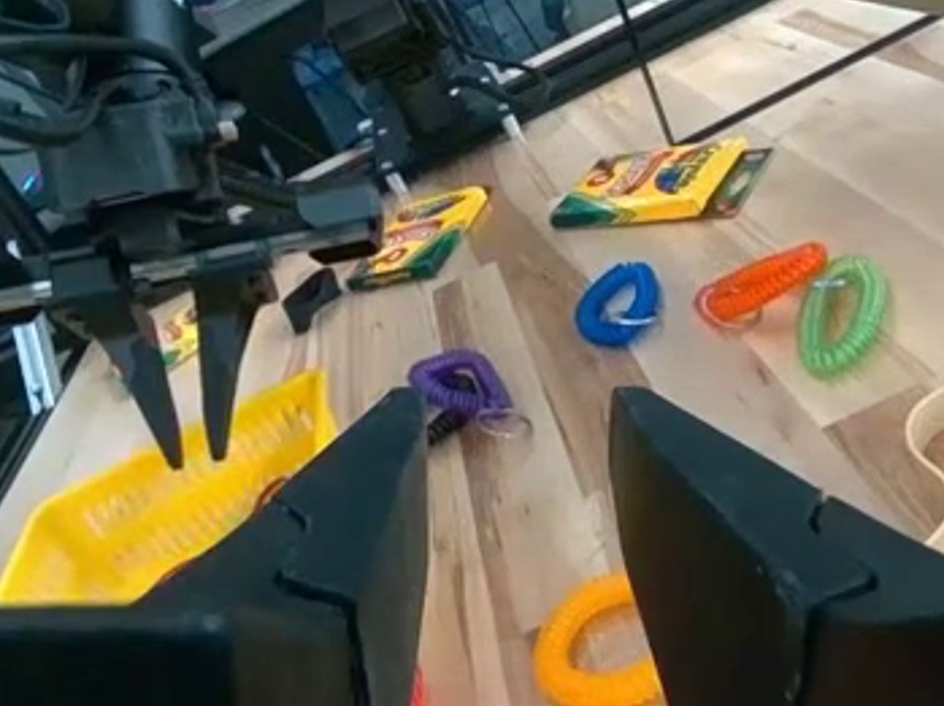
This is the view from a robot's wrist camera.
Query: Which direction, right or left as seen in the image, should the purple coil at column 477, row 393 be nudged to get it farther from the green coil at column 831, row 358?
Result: left
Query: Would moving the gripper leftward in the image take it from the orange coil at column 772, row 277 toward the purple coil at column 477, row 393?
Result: yes
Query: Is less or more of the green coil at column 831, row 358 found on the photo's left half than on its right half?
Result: less
